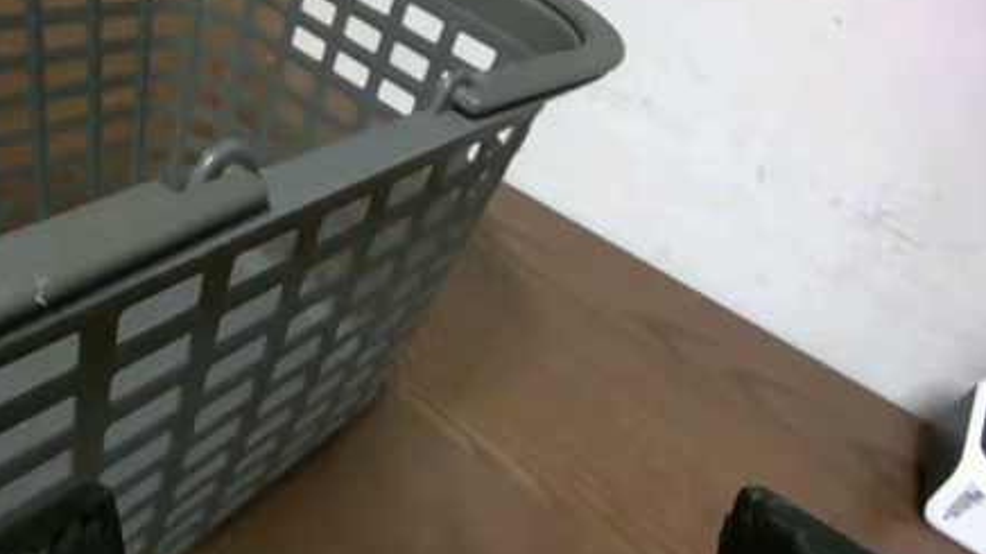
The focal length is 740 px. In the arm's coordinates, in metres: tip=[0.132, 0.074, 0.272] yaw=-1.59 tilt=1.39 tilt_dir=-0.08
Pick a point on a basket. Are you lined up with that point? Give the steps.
Basket: at (127, 96)
Spot straight below the gripper: below the image
Gap right in the image ≈ -0.145 m
Gap up in the image ≈ 0.389 m
Image right, in the arm's axes = (cos(yaw), sin(yaw)) = (cos(-1.59), sin(-1.59)) = (-0.019, -1.000)
Image up, in the arm's axes = (-sin(yaw), cos(yaw)) = (1.000, -0.019)
Move = gap right × image right + gap up × image up = -0.145 × (-0.019, -1.000) + 0.389 × (1.000, -0.019) = (0.392, 0.138) m
Goal = tip + move = (0.132, 0.074) + (0.392, 0.138) = (0.524, 0.212) m
Distance to move = √(0.392² + 0.138²) = 0.416 m
Lined up (within 0.02 m)? 0.416 ≥ 0.02, so no
